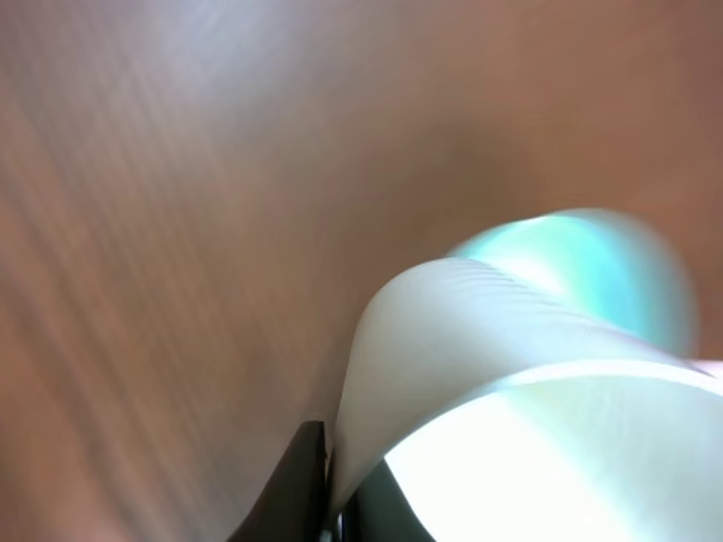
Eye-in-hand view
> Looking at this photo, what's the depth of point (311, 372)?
About 23.0cm.
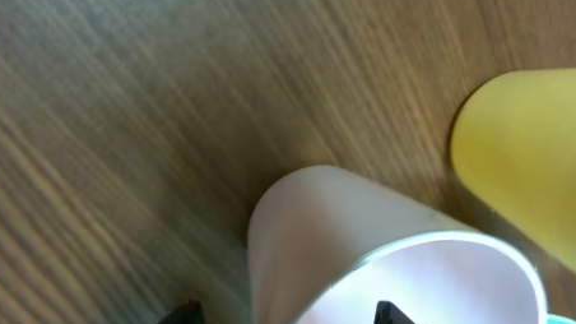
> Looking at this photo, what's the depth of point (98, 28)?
About 13.8cm.
